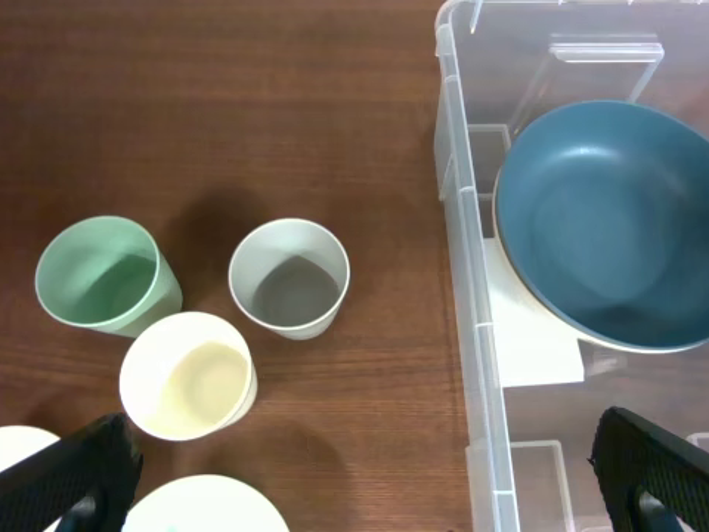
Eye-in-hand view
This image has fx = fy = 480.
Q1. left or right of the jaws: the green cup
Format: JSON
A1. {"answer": "left"}

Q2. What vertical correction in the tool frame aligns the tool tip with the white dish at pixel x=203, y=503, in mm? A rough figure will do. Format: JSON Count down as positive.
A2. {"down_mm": 209}

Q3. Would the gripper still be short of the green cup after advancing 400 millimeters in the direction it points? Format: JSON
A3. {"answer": false}

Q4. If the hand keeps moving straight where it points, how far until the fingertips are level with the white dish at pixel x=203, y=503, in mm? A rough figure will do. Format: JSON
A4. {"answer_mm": 145}

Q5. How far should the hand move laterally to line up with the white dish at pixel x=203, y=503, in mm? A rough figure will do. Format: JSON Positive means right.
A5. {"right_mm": -112}

